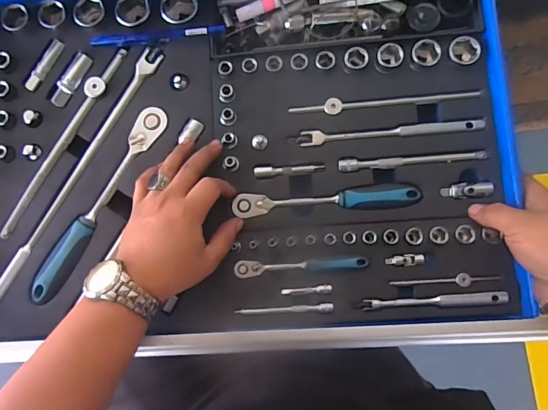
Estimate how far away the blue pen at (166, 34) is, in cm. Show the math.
Opposite edges: (90, 44), (226, 29)
True size across the view: about 15.2 cm
Size in pixels = sqrt((226 - 90)^2 + (44 - 29)^2) = 137 px
Focal length: about 410 px
Distance from the camera = focal length * true size / size in pixels = 410 * 15.2 / 137 = 45.5 cm
